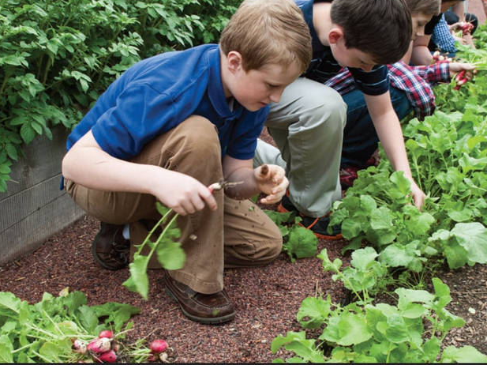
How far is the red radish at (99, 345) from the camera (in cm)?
147.4
